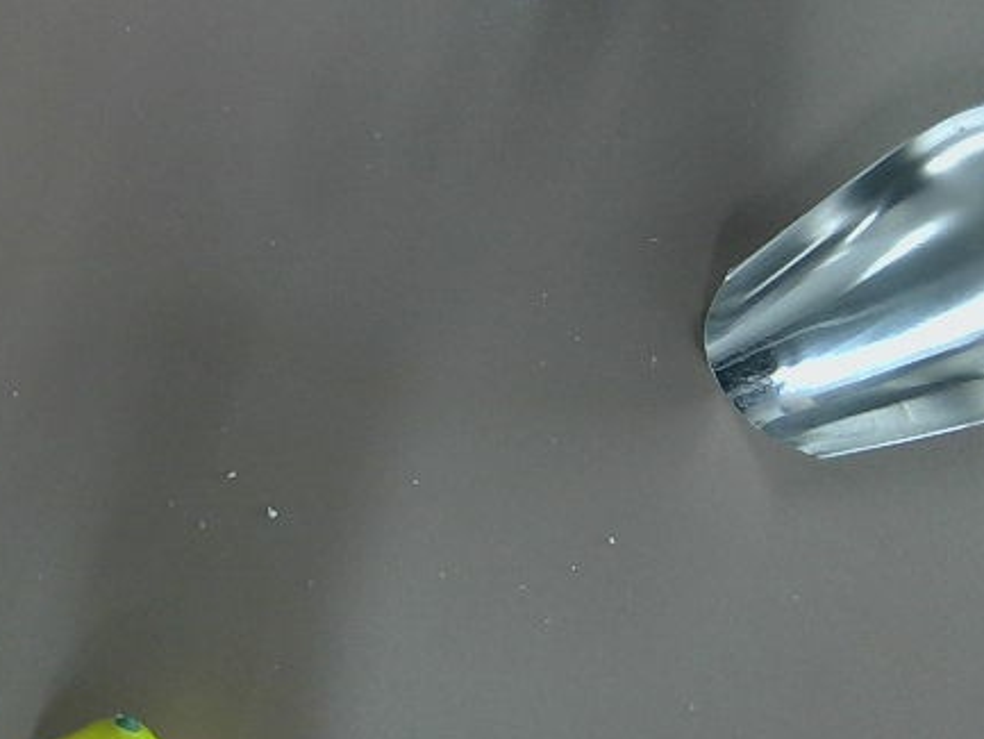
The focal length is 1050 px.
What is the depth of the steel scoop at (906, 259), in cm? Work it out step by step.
True size ≈ 9.2 cm
Opposite edges: (882, 159), (949, 428)
Apparent size = √((949 − 882)² + (428 − 159)²) = 277 px
Distance = focal length × true size / apparent size = 1050 × 9.2 / 277 = 34.9 cm
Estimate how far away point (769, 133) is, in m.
0.38
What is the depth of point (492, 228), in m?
0.38
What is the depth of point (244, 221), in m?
0.38
